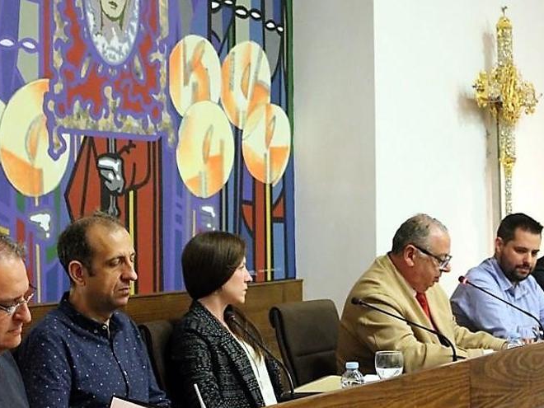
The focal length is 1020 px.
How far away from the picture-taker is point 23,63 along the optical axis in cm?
370

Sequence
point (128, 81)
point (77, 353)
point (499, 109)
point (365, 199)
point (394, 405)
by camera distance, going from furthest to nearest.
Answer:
point (499, 109), point (365, 199), point (128, 81), point (77, 353), point (394, 405)

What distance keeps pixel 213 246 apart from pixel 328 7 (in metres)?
2.11

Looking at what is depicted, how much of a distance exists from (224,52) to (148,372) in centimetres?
200

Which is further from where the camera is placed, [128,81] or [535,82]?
[535,82]

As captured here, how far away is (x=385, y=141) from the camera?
16.6ft

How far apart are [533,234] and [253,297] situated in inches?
51.6

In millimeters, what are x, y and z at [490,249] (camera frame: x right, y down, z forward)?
(1285, 267, 6029)

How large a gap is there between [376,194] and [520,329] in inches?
38.6

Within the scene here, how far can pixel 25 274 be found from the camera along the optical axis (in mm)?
2373

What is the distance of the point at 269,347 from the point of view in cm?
482

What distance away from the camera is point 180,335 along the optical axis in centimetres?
328

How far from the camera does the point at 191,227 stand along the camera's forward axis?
14.7 feet

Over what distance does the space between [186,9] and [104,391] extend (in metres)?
2.13

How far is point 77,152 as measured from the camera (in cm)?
393

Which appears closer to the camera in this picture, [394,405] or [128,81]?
[394,405]

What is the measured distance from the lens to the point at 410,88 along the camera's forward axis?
5.22 m

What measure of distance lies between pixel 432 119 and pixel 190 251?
7.78ft

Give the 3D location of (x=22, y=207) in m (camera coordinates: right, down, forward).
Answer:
(-0.90, 0.01, 3.69)

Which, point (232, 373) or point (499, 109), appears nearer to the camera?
point (232, 373)

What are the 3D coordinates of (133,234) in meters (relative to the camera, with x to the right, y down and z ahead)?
(-0.57, 0.12, 4.17)

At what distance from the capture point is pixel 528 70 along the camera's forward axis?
256 inches

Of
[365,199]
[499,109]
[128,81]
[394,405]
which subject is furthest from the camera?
[499,109]
